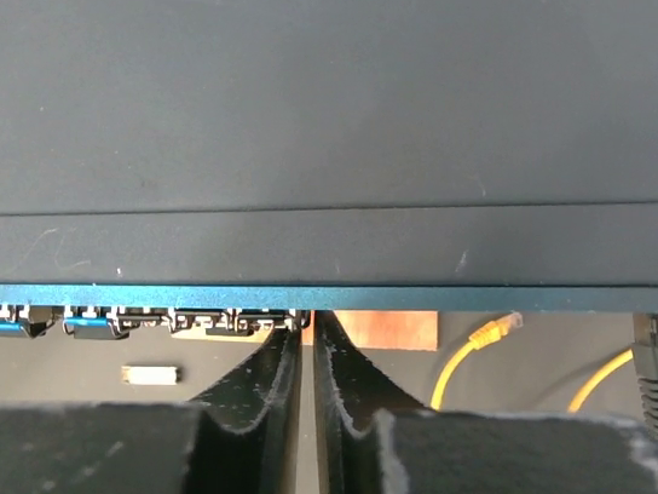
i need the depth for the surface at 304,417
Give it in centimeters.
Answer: 38
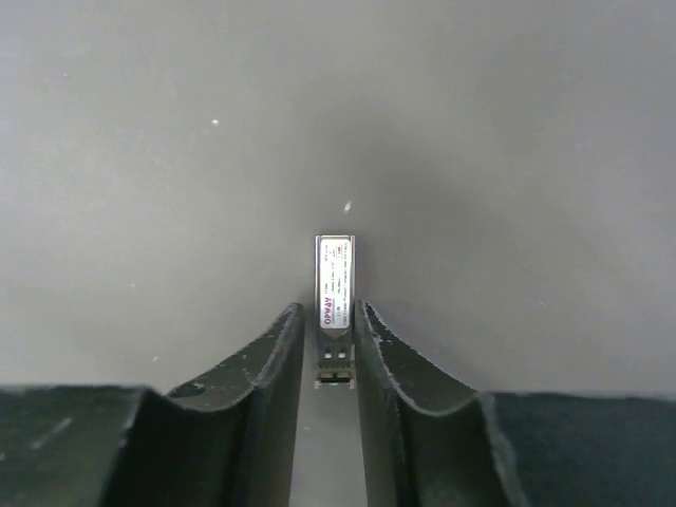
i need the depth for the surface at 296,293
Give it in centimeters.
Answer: 15
